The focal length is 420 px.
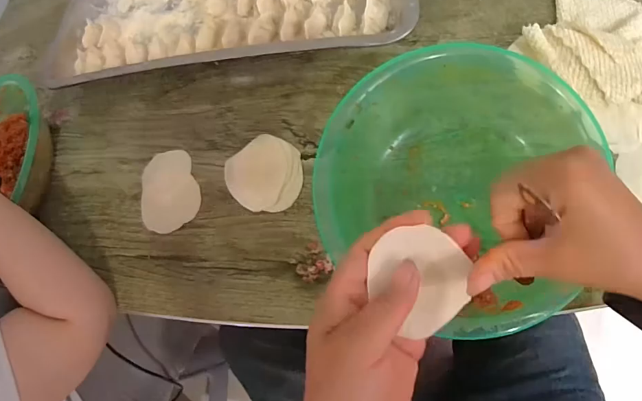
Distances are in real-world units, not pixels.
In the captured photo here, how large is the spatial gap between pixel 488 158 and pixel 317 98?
0.183 metres

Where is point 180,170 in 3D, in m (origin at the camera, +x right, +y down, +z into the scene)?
(-0.149, -0.029, 0.430)

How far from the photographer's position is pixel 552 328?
0.476 m

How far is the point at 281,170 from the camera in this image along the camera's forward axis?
0.401 metres

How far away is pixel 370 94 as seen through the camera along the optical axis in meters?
0.330

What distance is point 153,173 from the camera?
0.434 m

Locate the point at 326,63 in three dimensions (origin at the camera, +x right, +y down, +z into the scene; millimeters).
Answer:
(3, -144, 431)

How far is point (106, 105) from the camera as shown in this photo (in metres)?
0.476

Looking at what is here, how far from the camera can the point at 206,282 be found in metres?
0.390

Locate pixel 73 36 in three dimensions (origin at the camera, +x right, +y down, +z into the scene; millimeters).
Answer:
(-364, -219, 495)

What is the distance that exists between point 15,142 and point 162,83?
0.797 ft

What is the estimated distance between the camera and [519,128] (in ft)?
1.183

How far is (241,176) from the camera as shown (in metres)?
0.408

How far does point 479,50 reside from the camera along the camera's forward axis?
1.101 feet
